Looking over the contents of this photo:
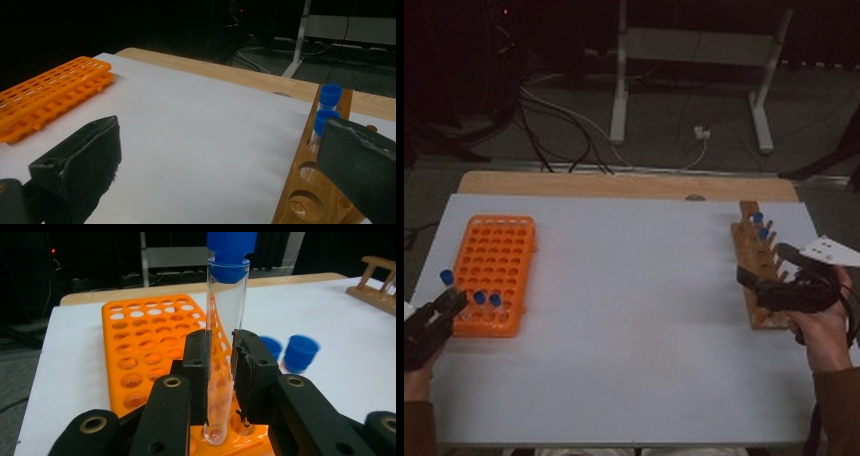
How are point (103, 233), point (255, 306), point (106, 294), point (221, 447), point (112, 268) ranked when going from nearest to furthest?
point (221, 447) → point (255, 306) → point (106, 294) → point (103, 233) → point (112, 268)

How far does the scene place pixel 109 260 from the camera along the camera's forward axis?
155.0cm

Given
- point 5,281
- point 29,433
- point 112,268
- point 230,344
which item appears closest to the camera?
point 230,344

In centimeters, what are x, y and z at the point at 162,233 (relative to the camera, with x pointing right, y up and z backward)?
(-29.6, 92.4, -179.9)

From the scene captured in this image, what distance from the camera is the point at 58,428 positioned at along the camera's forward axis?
0.20 metres

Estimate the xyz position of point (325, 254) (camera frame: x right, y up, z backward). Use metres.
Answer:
(0.772, 0.542, -1.290)

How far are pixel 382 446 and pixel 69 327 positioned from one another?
14.22 inches

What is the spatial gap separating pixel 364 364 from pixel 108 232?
62.64 inches

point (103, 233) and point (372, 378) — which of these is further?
point (103, 233)

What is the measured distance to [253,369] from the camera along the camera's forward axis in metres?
0.07

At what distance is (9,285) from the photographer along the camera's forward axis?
109.1 centimetres

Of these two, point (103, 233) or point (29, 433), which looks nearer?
point (29, 433)

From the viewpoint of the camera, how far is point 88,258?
1642 millimetres

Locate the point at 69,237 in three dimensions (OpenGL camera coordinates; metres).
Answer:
(-0.962, 0.799, -1.614)

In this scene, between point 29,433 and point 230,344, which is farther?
point 29,433

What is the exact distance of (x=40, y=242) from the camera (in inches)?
43.44

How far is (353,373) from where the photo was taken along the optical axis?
0.929ft

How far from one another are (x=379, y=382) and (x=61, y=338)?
0.42 m

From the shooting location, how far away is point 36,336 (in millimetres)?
1246

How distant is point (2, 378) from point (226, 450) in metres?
1.32

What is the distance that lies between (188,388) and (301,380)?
0.124ft

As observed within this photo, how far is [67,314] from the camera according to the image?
350 mm

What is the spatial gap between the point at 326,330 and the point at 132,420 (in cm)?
38.7
